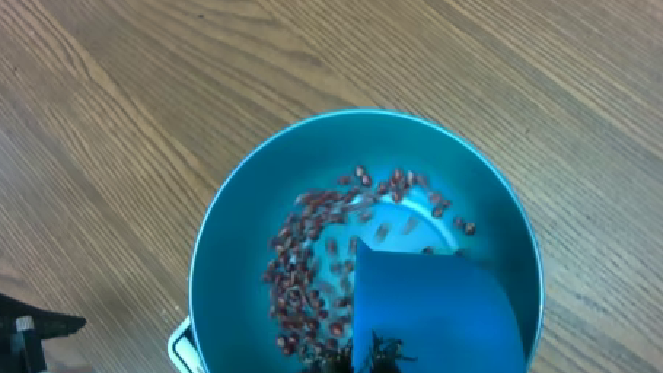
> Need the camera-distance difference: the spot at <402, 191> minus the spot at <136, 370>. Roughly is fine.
Roughly -80 millimetres.
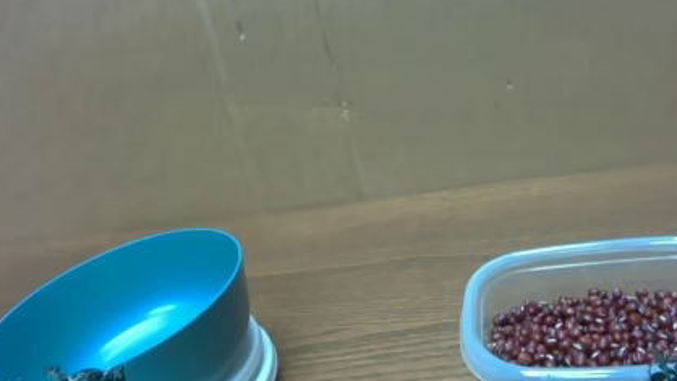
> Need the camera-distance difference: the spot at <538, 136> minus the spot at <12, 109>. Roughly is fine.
Roughly -172 millimetres.
